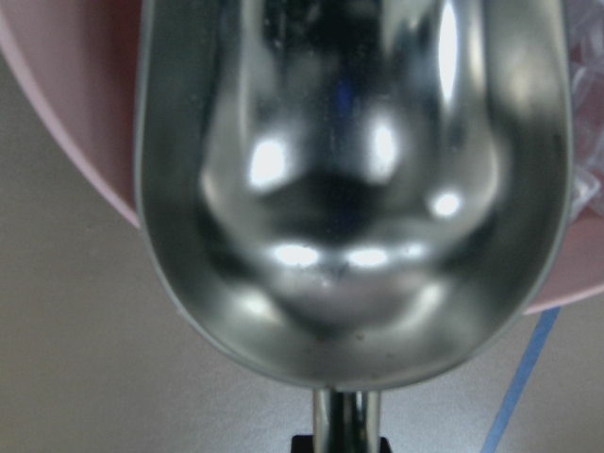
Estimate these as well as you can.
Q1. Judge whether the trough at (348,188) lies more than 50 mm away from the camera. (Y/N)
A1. Y

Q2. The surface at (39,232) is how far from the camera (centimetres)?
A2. 21.2 cm

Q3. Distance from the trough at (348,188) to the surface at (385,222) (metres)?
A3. 0.011 m

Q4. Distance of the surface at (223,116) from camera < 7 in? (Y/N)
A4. Y

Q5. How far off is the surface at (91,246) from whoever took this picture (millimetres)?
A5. 218 mm

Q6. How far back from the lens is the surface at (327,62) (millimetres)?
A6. 91 mm

